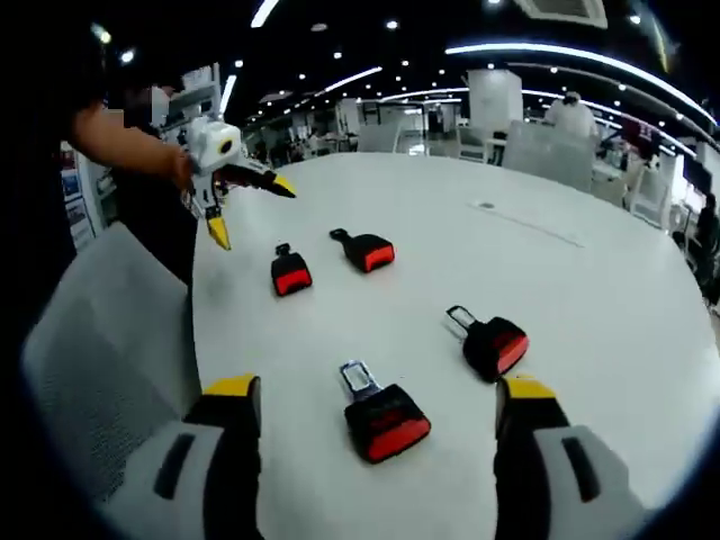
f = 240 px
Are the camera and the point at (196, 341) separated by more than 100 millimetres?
Yes.
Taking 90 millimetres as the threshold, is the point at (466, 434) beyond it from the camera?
Yes.
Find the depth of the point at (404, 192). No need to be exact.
850 millimetres.
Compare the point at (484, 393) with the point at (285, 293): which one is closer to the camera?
The point at (484, 393).
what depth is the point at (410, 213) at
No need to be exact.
683 millimetres.
